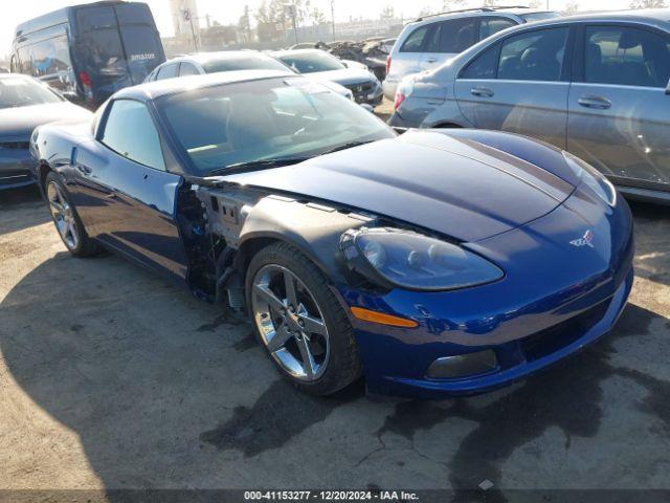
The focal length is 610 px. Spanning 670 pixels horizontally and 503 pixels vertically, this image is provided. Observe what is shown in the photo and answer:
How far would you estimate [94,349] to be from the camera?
3.53 m

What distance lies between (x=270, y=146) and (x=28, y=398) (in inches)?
73.1

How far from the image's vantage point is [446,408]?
267cm

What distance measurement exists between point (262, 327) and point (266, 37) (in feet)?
235

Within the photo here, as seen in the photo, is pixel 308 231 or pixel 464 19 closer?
pixel 308 231

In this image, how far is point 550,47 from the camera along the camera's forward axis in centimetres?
486

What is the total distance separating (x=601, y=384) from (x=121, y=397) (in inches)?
89.0

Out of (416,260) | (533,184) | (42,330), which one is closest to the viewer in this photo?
(416,260)

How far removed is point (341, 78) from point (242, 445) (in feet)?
30.2

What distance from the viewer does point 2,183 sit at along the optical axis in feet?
22.7

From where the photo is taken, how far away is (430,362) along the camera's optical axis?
2.33m

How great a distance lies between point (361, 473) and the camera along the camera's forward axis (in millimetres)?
2344

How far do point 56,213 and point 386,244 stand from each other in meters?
3.87

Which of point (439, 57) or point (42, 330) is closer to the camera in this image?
point (42, 330)

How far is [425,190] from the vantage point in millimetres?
2818

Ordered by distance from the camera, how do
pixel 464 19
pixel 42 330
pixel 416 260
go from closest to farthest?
pixel 416 260 → pixel 42 330 → pixel 464 19

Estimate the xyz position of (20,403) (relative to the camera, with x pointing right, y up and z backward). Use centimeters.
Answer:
(-158, -76, -307)

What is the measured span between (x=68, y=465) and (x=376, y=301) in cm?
148

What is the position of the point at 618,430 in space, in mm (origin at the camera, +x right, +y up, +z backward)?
(1120, -706, -2418)

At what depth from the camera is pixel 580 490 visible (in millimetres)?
2143

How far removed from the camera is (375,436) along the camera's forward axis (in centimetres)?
254

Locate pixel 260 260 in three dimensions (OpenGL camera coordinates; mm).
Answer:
(-347, -41, -2836)

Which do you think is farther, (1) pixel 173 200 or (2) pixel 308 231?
(1) pixel 173 200
